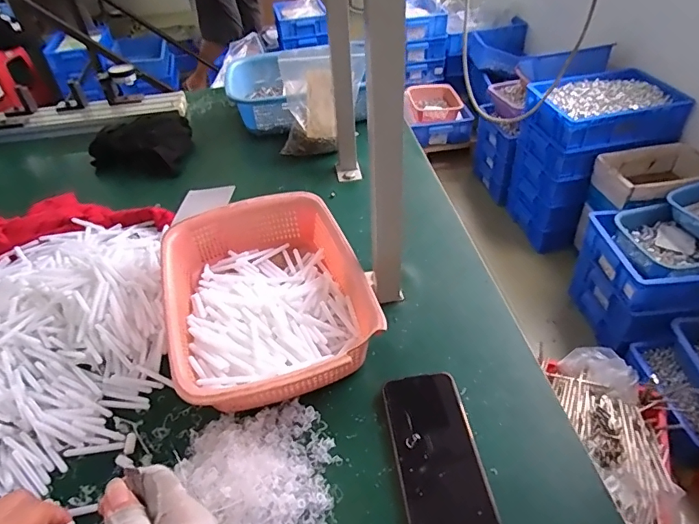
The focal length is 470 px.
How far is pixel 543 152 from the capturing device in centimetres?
150.7

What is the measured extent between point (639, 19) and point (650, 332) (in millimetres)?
1282

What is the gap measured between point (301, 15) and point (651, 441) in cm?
251.2

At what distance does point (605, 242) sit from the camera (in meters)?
1.278

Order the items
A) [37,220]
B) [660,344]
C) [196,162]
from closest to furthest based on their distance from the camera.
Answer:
[37,220], [196,162], [660,344]

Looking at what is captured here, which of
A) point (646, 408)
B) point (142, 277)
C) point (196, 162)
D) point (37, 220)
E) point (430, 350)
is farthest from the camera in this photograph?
point (646, 408)

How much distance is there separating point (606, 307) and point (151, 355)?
1.190 metres

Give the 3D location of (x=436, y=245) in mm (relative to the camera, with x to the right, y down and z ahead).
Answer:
(121, -23, 652)

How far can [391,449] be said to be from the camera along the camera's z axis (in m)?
0.448

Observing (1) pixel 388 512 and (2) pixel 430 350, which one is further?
(2) pixel 430 350

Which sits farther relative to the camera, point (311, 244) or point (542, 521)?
point (311, 244)

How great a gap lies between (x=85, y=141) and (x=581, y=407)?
1201mm

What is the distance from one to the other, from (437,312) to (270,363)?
0.215m

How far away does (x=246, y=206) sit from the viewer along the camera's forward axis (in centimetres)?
63.1

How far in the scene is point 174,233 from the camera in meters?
0.598

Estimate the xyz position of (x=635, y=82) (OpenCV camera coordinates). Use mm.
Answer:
(905, -567, 1490)

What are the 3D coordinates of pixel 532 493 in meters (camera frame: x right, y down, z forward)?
(0.160, 0.204, 0.414)

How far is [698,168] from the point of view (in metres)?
1.404

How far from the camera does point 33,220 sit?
72.4 cm

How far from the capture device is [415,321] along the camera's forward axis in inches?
22.38

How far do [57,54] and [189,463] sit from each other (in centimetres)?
242.7

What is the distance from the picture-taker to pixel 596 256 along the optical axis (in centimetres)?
132.3

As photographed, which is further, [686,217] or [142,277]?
[686,217]
